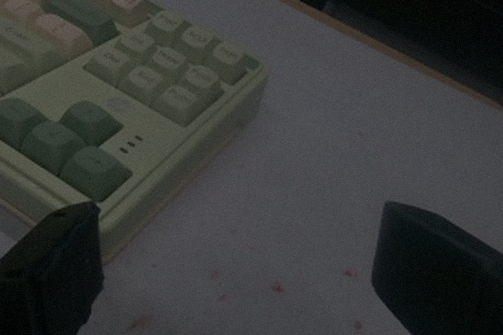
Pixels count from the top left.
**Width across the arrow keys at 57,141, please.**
I'd say 17 mm.

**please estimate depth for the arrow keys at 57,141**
Roughly 144 mm from the viewpoint.

